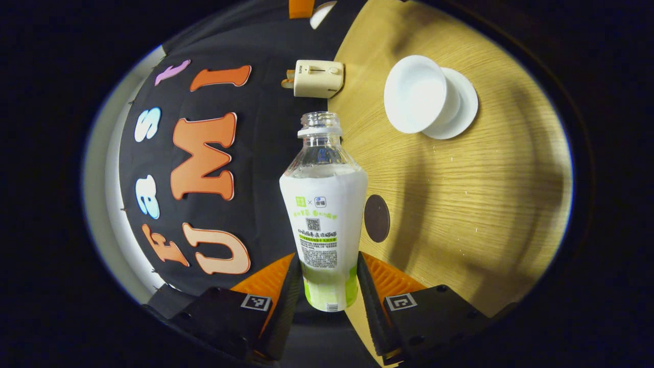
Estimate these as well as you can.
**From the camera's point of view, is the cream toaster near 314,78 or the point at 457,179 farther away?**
cream toaster near 314,78

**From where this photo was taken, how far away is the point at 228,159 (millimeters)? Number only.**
517

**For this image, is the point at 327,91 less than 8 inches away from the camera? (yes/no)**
No.

